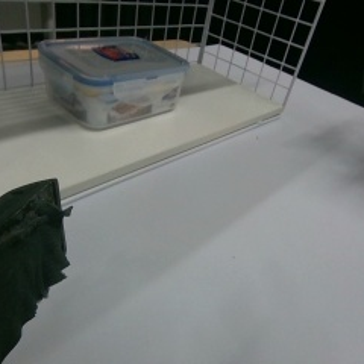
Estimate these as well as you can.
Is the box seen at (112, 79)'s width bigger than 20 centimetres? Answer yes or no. no
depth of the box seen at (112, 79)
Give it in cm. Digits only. 26.4
